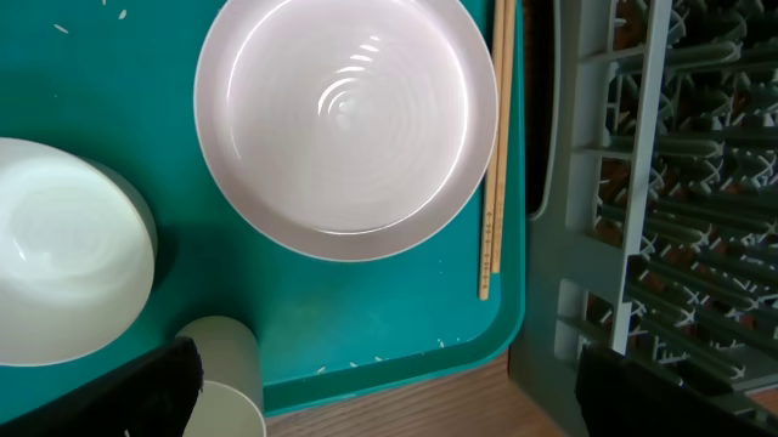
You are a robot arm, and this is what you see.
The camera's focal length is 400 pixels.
you need to point at the teal tray at (99, 80) - up or down in your camera picture?
(1) up
(2) down
1
Estimate how much forward motion is left before the fingertips draw level with the pale plate at (347, 89).
(1) 19.3 cm
(2) 33.2 cm
1
How far forward until the jaws are level with the teal tray at (99, 80)?
(1) 35.6 cm
(2) 16.4 cm
2
What's the gripper-frame vertical offset between the gripper's line and the pale plate at (347, 89)?
(1) 3.6 cm down
(2) 3.6 cm up
2
In this picture, the pale plate at (347, 89) is left of the gripper or right?
(1) right
(2) left
2
State the lateral offset of the teal tray at (99, 80) with respect to the gripper tips.
(1) 16.6 cm left
(2) 16.6 cm right
1
